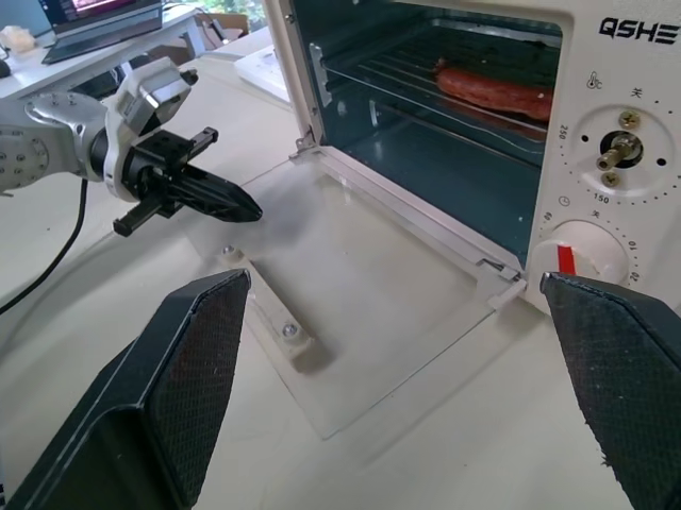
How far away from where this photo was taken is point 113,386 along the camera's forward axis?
0.060 metres

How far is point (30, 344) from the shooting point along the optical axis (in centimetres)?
34.9

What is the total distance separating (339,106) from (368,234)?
0.127 meters

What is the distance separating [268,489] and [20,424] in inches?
7.85

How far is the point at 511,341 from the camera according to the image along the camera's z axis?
0.866ft

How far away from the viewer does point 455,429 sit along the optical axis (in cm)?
23.5

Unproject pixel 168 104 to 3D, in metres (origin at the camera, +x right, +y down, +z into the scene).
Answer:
(-0.124, -0.112, 0.308)

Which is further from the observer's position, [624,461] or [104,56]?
[104,56]

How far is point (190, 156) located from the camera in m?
0.353

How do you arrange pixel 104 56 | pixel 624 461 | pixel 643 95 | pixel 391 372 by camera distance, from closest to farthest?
1. pixel 624 461
2. pixel 643 95
3. pixel 391 372
4. pixel 104 56

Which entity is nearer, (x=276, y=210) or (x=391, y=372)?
(x=391, y=372)

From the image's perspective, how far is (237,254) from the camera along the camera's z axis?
36.6cm

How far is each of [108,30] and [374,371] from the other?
114.8 centimetres

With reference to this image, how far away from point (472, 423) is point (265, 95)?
20.72 inches

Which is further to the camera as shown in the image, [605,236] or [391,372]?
[391,372]

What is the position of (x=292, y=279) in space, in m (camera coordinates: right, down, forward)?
(-0.036, 0.020, 0.340)

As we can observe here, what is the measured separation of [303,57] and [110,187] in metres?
0.193

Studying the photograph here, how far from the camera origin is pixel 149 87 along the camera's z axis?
29.4 centimetres

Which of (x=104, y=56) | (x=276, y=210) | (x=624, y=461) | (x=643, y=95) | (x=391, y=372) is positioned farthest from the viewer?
(x=104, y=56)

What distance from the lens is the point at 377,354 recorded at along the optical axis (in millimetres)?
277

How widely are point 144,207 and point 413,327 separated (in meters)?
0.230

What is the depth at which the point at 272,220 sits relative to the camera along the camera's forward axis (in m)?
0.402

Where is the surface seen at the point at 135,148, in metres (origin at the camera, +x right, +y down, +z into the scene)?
(-0.157, -0.084, 0.327)
